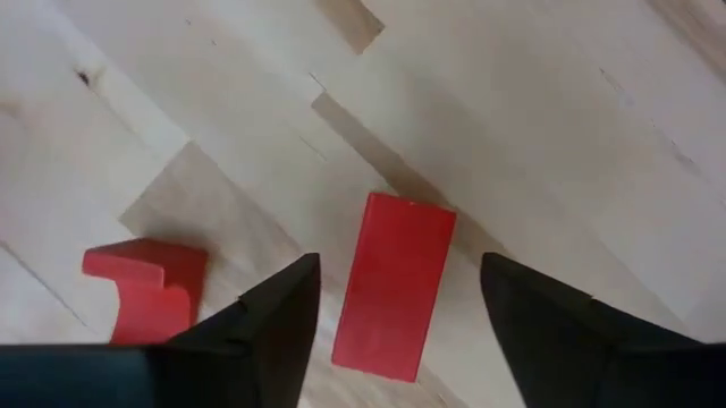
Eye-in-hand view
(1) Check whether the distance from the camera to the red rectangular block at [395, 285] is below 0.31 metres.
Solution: Yep
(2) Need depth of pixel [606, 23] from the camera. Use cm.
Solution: ~14.8 centimetres
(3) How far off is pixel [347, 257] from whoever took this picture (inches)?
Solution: ~6.1 inches
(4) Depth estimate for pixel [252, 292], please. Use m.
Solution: ~0.079 metres
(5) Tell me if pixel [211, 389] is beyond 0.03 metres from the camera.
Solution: Yep
